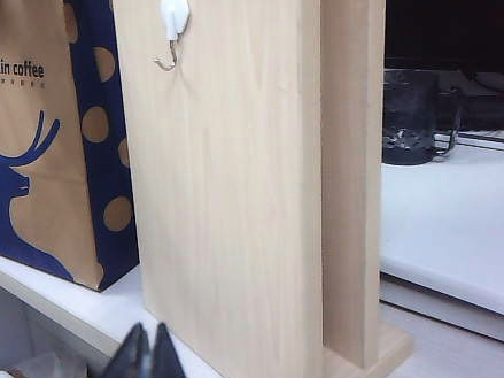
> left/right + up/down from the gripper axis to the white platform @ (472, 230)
Right 9.4 inches, then down 9.1 inches.
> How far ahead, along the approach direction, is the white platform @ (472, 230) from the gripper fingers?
11.0 inches.
